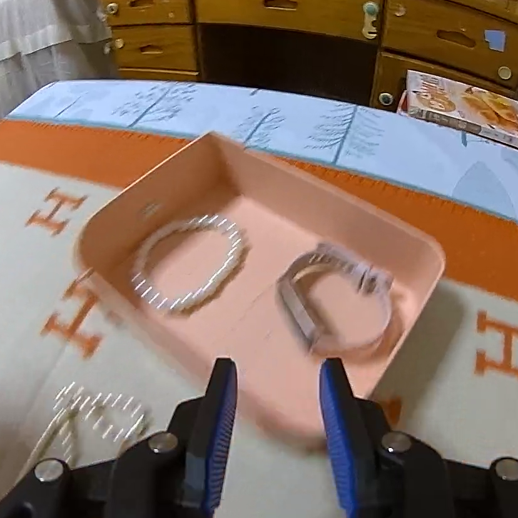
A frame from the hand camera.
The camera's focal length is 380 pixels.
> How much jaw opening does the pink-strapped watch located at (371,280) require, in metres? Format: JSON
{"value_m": 0.068}
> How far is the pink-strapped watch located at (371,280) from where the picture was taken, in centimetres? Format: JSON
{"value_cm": 21.5}
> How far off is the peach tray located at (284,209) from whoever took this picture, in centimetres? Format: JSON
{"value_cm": 25.4}
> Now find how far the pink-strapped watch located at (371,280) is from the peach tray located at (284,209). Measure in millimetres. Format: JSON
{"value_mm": 78}
